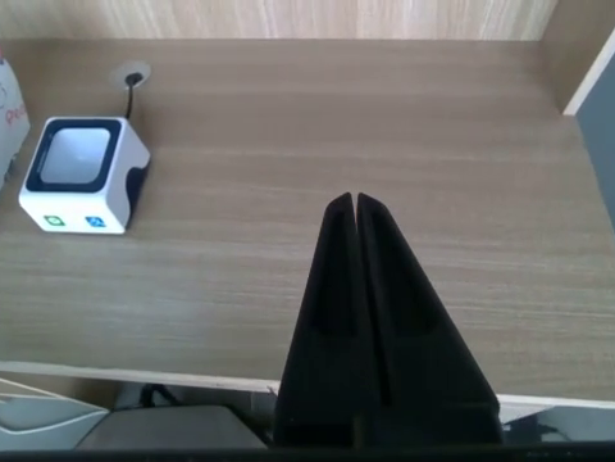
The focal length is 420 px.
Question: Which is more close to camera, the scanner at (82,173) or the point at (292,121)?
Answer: the scanner at (82,173)

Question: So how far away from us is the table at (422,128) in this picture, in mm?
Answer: approximately 500 millimeters

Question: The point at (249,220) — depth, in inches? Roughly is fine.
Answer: approximately 18 inches

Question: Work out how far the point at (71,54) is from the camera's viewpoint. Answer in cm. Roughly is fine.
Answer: approximately 61 centimeters

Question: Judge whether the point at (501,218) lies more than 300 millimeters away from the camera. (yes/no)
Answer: yes

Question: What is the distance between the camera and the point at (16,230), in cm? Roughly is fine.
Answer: approximately 45 centimeters

